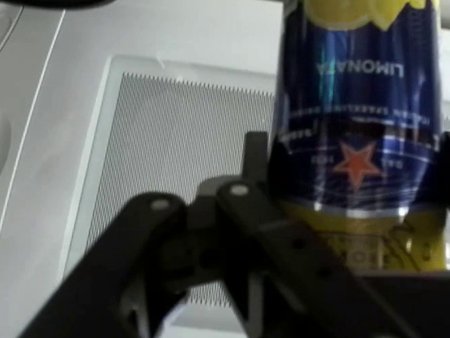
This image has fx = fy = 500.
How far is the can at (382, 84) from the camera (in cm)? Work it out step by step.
Physical span: about 5.1 cm
Opposite edges: (276, 88), (440, 83)
Span in pixels = sqrt((440 - 276)^2 + (88 - 83)^2) = 164 px
Depth = focal length * physical span / span in pixels = 500 * 5.1 / 164 = 15.5 cm
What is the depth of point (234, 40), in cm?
43.3
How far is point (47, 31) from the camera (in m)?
0.407
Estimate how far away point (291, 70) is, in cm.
15.8
